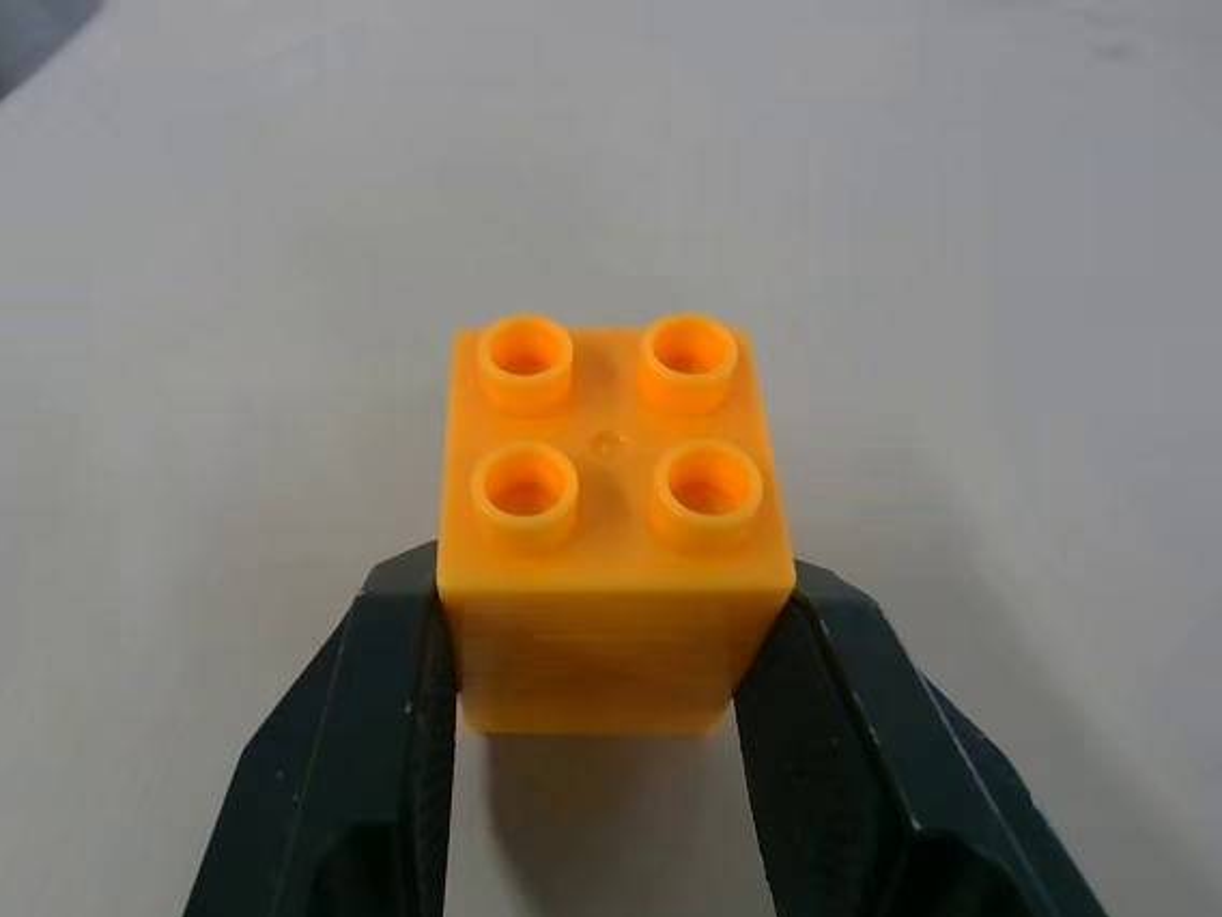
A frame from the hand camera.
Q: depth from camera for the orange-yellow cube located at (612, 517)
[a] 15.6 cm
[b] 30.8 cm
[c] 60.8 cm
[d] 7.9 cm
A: [d]
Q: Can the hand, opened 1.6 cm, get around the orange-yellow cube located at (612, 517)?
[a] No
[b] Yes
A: [a]
